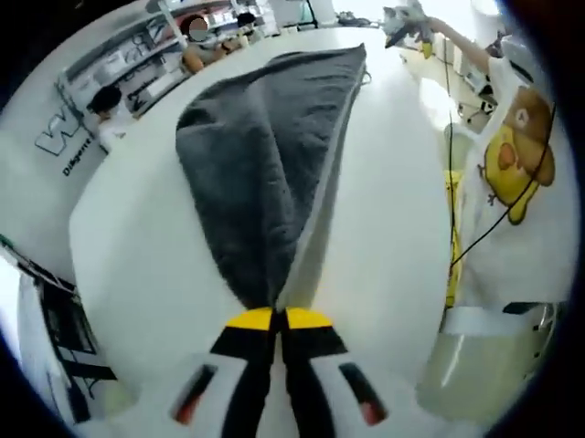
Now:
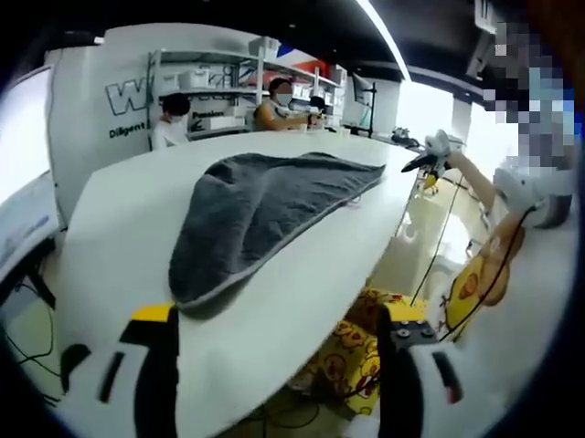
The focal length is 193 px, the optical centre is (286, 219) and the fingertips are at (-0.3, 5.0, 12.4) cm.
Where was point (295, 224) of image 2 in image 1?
[328, 126]
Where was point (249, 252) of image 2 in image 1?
[300, 187]
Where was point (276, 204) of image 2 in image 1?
[290, 117]
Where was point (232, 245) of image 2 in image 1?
[277, 198]
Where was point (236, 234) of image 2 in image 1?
[273, 180]
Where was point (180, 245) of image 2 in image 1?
[213, 230]
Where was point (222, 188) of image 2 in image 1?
[211, 131]
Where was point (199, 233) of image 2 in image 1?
[227, 199]
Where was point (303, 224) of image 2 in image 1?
[337, 123]
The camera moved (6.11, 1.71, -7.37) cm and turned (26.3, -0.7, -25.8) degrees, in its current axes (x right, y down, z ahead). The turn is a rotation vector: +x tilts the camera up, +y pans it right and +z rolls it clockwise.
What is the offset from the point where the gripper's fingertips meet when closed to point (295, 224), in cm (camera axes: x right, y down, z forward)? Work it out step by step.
Same point in image 1: (328, 126)
Lens distortion: too large to triangulate
Estimated depth ≈ 30.1 cm
Right of the camera = (x - centre x) * depth / focal length = (295 - 286) * 30.1 / 193 = 1.4 cm
Down from the camera = (y - centre y) * depth / focal length = (224 - 219) * 30.1 / 193 = 0.8 cm
From the fingertips = (right, down, depth) - fingertips = (1.4, 0.8, 30.1) - (-0.3, 5.0, 12.4) = (1.7, -4.2, 17.7) cm
Would the fingertips close on that exact spot? no
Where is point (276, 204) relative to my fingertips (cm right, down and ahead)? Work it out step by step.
Same point in image 1: (290, 117)
Lens distortion: too large to triangulate
Estimated depth ≈ 35.2 cm
Right of the camera = (x - centre x) * depth / focal length = (276 - 286) * 35.2 / 193 = -1.8 cm
Down from the camera = (y - centre y) * depth / focal length = (204 - 219) * 35.2 / 193 = -2.7 cm
From the fingertips = (right, down, depth) - fingertips = (-1.8, -2.7, 35.2) - (-0.3, 5.0, 12.4) = (-1.5, -7.7, 22.8) cm
Would the fingertips close on that exact spot? no
